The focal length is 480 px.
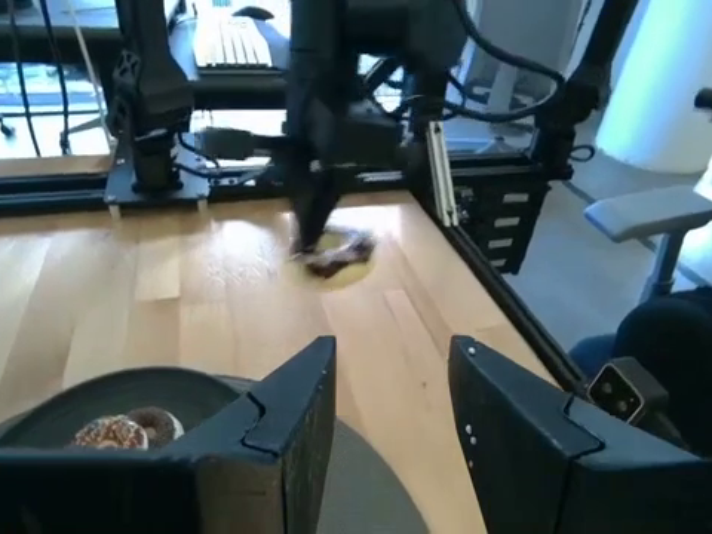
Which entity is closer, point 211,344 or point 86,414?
point 86,414

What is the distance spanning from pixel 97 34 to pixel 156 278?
19.91 inches

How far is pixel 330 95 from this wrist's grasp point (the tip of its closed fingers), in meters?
0.293

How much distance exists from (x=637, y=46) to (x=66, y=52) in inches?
121.58

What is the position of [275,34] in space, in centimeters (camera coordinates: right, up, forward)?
(-17.8, 51.1, 105.6)

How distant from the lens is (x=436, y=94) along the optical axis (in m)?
0.648

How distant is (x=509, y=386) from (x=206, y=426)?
0.155 ft

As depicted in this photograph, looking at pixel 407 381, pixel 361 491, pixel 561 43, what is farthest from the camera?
pixel 561 43

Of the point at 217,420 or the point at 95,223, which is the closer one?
the point at 217,420

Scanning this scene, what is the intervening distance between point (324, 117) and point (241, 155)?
2.62 inches

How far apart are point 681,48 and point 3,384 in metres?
3.354

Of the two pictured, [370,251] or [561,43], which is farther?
[561,43]

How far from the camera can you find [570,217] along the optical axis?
96.00 inches

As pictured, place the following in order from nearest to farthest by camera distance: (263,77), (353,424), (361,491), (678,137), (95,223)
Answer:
(361,491) < (353,424) < (95,223) < (263,77) < (678,137)

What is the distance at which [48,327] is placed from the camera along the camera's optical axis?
0.443 meters

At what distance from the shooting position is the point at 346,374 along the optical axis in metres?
0.430

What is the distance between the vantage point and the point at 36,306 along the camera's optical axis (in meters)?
0.463

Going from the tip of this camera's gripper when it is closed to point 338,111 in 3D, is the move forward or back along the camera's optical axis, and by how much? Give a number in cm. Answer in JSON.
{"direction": "forward", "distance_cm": 23.0}

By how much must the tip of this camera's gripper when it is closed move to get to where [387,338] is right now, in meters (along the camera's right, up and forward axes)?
(0.022, -0.051, 0.364)

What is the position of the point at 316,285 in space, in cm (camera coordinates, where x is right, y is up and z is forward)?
(-4.4, -2.1, 53.2)

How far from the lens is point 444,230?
652mm

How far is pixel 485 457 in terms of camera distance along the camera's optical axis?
8.5 centimetres

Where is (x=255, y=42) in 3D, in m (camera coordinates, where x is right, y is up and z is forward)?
(-0.206, 0.461, 0.984)

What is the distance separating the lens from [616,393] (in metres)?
0.388

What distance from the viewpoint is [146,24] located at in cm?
50.6

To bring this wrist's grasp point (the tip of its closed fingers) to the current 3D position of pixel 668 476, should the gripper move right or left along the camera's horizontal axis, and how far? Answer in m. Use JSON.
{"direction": "right", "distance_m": 0.020}

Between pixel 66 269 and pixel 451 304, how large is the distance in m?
0.420
